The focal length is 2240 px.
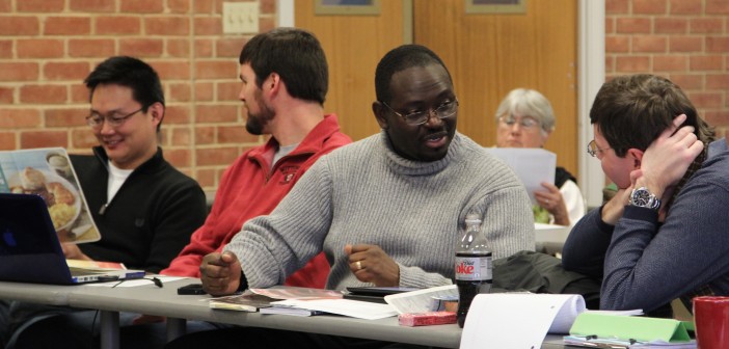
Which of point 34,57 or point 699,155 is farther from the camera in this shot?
point 34,57

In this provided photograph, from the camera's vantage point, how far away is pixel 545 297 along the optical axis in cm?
398

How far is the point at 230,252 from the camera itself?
5.16 m

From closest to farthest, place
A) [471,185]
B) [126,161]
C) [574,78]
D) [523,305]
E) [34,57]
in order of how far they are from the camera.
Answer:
[523,305], [471,185], [126,161], [34,57], [574,78]

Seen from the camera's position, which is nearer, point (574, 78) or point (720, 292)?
point (720, 292)

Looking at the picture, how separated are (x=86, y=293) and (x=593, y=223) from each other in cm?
123

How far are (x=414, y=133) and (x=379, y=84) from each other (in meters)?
0.28

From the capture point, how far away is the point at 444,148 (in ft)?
17.6

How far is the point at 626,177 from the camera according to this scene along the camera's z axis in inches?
179

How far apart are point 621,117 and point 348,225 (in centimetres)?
122

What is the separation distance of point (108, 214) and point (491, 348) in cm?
353

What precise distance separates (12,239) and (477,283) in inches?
65.9

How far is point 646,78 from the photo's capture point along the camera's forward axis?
14.7ft

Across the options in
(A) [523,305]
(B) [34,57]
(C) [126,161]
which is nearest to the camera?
(A) [523,305]

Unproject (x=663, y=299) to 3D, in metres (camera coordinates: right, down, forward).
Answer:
(0.56, 0.23, 4.17)

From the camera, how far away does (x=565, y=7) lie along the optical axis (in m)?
10.3

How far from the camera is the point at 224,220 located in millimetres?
6410

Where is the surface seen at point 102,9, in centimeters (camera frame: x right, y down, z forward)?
(-104, -65, 886)

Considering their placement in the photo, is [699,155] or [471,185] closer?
[699,155]

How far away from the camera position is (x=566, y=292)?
15.3 ft

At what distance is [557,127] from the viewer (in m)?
10.4

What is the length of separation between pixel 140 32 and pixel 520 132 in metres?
1.63

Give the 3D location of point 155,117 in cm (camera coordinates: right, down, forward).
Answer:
(-70, -19, 755)
